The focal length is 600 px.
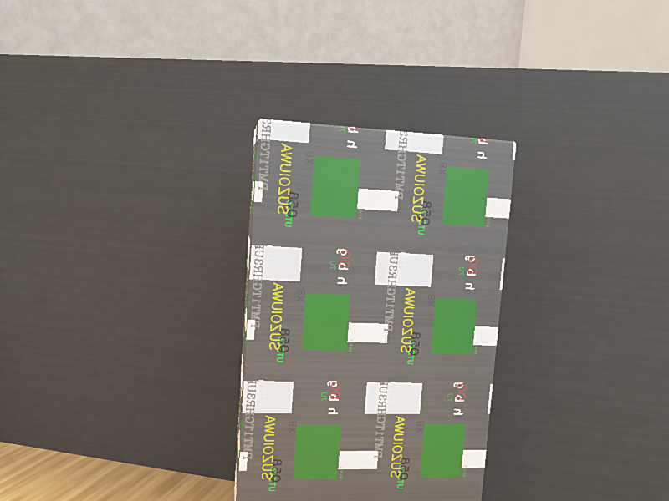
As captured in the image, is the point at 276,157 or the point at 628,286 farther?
the point at 628,286

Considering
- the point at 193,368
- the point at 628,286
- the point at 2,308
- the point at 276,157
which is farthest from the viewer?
the point at 2,308

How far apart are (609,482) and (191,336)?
0.218 metres

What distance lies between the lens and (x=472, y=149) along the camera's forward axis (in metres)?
0.223

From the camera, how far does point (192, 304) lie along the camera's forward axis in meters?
0.315

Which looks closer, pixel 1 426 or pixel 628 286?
pixel 628 286

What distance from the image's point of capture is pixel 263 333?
217 mm

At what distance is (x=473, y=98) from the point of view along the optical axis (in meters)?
0.278

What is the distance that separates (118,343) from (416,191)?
19.6cm

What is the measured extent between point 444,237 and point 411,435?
0.256 ft

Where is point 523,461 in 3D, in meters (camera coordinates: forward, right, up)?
(0.288, 0.091, -0.102)

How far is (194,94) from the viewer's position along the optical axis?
0.305 meters

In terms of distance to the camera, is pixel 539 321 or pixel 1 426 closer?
pixel 539 321

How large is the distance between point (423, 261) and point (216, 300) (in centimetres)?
13.2

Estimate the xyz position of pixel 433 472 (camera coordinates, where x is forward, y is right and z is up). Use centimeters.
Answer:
(23.5, 3.9, -8.8)

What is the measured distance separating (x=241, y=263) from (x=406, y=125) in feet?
0.356

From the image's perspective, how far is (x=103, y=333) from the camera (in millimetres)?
327

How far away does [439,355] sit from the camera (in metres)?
0.230

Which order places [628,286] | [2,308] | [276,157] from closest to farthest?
[276,157]
[628,286]
[2,308]

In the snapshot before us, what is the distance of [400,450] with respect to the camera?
232 millimetres

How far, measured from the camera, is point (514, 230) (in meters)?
0.280

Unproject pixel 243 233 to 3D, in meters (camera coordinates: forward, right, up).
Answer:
(0.306, -0.047, 0.009)

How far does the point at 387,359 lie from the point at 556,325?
9.9 cm
